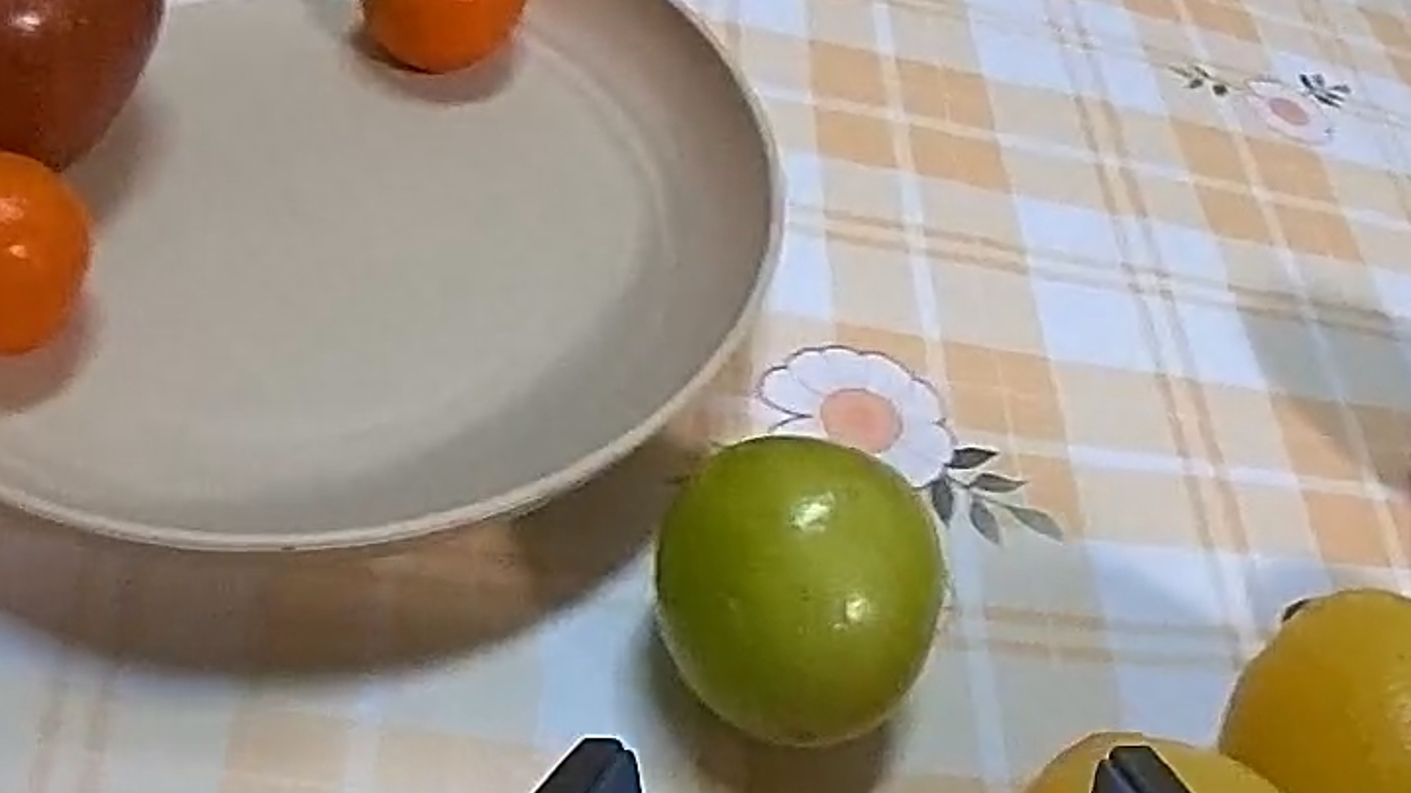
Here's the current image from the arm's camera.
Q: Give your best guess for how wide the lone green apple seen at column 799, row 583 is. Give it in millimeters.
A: 45 mm
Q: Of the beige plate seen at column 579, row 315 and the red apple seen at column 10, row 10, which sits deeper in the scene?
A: The beige plate
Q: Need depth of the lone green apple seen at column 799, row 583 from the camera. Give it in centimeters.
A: 21.3 cm
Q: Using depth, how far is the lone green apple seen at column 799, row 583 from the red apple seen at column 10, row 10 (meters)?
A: 0.173 m
